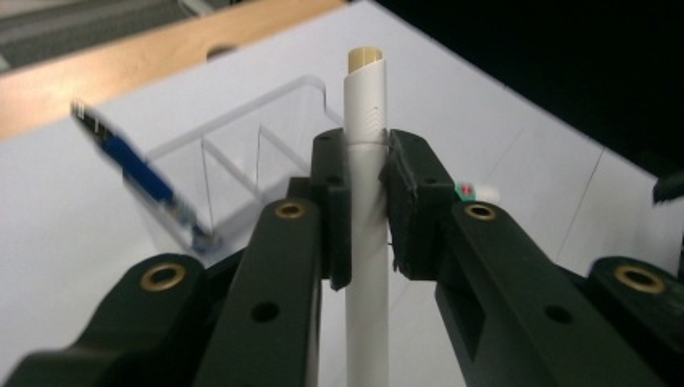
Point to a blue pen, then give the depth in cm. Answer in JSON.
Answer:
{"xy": [137, 170], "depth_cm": 15.3}

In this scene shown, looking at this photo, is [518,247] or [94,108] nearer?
[518,247]

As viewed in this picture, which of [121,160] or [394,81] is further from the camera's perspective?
[394,81]

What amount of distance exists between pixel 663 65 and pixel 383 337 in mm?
614

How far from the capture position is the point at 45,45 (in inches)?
46.44

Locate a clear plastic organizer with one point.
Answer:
(242, 141)

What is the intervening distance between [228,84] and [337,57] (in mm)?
144

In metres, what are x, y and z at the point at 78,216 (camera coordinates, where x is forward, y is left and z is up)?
(0.244, 0.185, -0.017)

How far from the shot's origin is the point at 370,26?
1.609 feet

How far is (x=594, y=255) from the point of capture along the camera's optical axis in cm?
33.2

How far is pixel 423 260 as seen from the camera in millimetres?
83

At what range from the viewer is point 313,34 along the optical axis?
44.3 cm

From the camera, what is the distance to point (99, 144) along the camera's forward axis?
0.459 ft

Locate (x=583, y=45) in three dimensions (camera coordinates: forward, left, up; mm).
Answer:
(527, -370, 224)

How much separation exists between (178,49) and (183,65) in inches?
1.19

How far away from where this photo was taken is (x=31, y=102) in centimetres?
30.9

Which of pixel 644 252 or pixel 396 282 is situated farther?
pixel 644 252

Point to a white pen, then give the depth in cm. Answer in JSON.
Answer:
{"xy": [365, 162], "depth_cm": 9.6}

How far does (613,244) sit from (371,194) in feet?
1.207

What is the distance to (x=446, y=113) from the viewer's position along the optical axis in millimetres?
409
